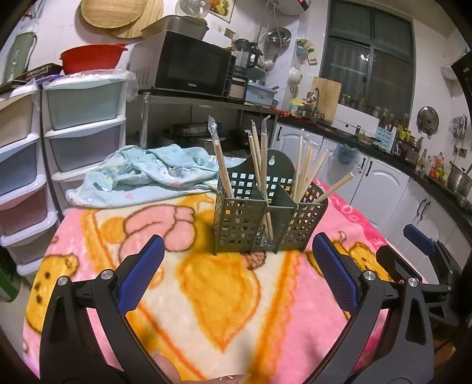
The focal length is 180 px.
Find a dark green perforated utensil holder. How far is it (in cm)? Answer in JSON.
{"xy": [238, 227], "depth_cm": 26.5}
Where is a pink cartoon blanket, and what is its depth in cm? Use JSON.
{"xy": [262, 315], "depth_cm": 19.4}
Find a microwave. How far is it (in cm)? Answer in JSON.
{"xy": [169, 60], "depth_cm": 54.9}
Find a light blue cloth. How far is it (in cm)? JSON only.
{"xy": [133, 176], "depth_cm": 36.9}
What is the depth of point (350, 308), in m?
0.06
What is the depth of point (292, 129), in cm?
142.0
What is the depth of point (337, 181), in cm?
131.8
